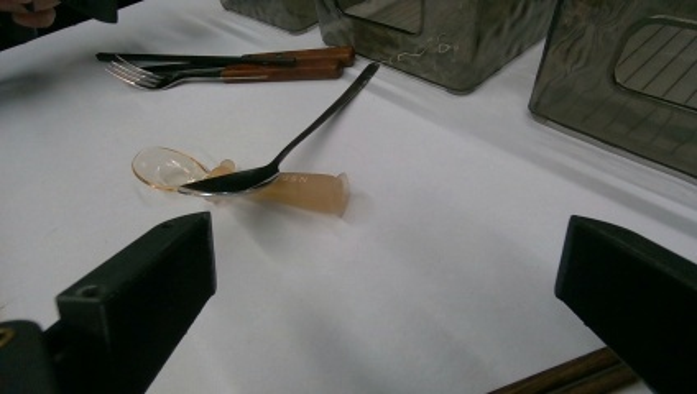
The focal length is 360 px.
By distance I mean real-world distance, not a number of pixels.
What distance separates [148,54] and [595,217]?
37.4 centimetres

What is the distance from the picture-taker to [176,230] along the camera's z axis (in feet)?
0.262

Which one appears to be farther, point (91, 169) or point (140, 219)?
point (91, 169)

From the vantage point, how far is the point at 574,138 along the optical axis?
7.38 inches

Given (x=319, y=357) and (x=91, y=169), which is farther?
(x=91, y=169)

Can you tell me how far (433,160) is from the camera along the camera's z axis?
0.193 m

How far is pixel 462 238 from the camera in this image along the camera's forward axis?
158mm

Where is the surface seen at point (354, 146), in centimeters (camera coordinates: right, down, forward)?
(0.4, -3.0, 21.1)

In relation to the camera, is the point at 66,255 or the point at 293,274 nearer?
the point at 293,274

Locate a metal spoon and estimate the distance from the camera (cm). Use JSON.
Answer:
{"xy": [280, 155], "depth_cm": 19.9}

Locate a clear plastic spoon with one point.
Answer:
(165, 168)

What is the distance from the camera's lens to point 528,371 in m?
0.119

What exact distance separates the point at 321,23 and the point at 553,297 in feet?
0.849

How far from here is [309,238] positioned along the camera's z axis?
17.1cm

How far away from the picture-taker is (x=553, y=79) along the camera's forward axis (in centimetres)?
17.9

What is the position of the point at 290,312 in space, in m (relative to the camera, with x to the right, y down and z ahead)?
(-0.024, 0.048, 0.147)

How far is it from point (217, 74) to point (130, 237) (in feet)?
0.514

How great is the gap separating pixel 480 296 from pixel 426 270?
0.076 ft

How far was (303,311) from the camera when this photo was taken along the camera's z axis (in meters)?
0.146
